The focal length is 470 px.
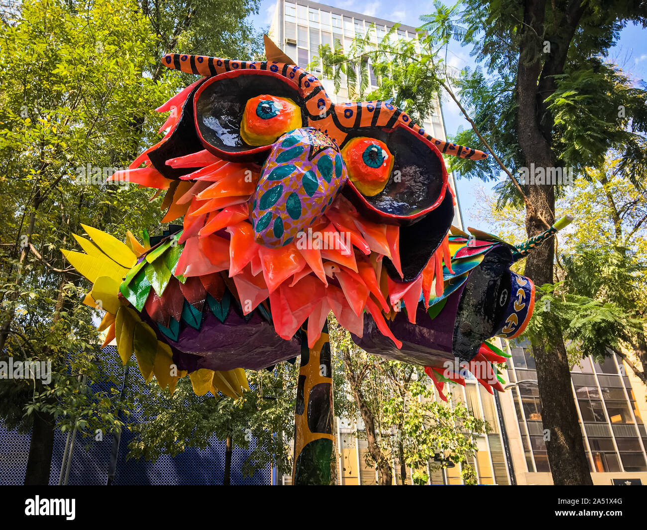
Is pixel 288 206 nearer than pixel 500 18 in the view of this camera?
Yes

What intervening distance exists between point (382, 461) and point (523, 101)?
7203mm

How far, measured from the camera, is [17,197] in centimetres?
682

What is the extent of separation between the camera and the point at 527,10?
729cm

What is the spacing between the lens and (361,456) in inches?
832

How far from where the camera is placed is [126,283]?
2.32m

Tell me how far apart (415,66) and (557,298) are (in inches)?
173

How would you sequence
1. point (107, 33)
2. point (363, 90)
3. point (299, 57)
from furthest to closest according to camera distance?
point (299, 57)
point (363, 90)
point (107, 33)

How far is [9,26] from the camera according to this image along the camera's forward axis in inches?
266

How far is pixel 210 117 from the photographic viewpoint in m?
2.11

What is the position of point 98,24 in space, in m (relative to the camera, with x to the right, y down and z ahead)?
(-3.44, -3.68, 7.18)

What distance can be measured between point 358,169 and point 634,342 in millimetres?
8990

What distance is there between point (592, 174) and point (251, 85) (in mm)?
12727

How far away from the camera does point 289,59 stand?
227 cm

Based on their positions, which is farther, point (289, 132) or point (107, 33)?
point (107, 33)

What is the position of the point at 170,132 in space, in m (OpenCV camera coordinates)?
(-0.73, -0.64, 2.26)

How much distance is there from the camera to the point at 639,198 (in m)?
11.9

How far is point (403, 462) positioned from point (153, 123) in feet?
27.0

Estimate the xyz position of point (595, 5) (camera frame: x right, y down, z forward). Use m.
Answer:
(4.03, -3.84, 6.94)

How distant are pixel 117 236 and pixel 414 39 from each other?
238 inches

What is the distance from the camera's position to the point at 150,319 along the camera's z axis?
2355 millimetres

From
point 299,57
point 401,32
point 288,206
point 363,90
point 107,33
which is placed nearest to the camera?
point 288,206

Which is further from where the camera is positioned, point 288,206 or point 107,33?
point 107,33
